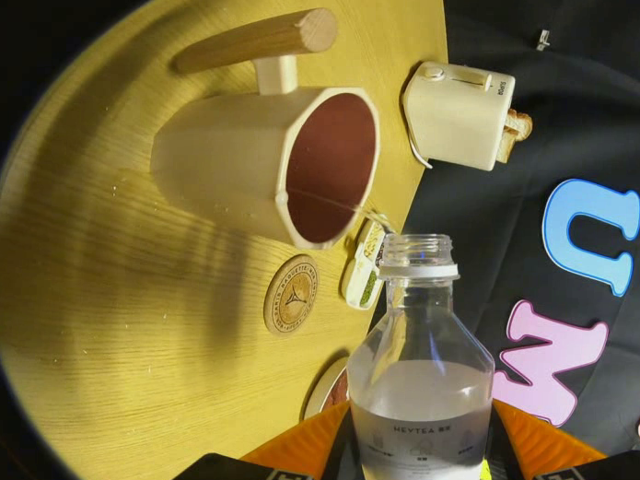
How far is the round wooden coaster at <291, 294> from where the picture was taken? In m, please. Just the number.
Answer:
0.280
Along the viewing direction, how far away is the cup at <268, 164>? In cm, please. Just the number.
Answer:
9.2
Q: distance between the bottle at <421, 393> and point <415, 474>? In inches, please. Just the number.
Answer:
1.7
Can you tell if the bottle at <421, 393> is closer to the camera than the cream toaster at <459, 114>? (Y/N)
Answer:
Y
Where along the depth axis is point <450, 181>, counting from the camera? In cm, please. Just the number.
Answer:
71.6
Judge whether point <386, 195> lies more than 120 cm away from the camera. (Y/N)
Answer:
N
